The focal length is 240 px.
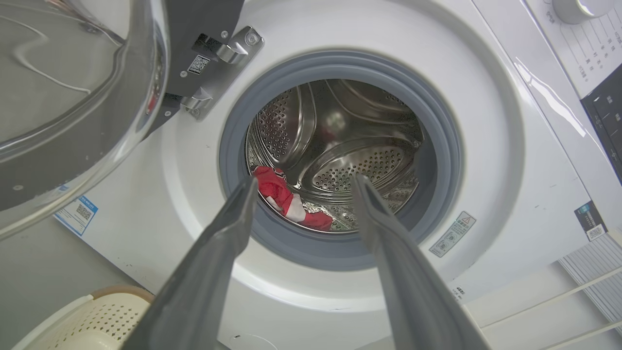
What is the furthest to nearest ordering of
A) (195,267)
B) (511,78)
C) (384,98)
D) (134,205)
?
(384,98) > (134,205) > (511,78) > (195,267)

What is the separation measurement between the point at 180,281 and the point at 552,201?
1.379 feet

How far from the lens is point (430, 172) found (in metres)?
0.351

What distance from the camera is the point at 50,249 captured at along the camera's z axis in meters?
0.431

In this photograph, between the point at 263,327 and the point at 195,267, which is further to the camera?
the point at 263,327

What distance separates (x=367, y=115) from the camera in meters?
0.670

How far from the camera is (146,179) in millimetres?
367

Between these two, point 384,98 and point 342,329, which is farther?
point 384,98

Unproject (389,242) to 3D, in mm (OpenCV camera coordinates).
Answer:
(24, 22, 71)

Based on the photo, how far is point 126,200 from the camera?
1.281 ft

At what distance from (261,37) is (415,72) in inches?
7.37

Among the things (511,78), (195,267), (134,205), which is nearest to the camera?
(195,267)

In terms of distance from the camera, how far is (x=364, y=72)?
0.283m

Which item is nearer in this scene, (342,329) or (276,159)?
(342,329)

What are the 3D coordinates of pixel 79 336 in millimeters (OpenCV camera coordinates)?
(-380, 278, 373)

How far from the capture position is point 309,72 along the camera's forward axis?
0.958ft

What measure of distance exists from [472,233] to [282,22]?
1.270 feet

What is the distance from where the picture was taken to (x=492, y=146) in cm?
29.5

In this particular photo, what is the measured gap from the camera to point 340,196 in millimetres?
775

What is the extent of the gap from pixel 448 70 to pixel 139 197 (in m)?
0.475

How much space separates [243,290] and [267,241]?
0.114 m

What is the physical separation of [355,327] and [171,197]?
0.396 meters

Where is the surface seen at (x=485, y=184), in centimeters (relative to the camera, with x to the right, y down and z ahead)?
(23.6, 2.1, 31.7)
